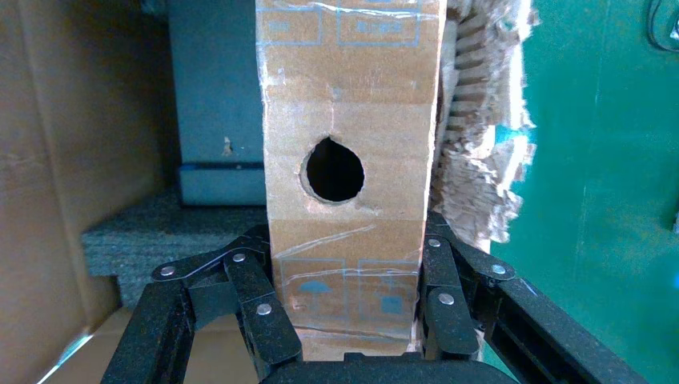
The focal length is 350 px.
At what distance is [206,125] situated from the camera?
392 millimetres
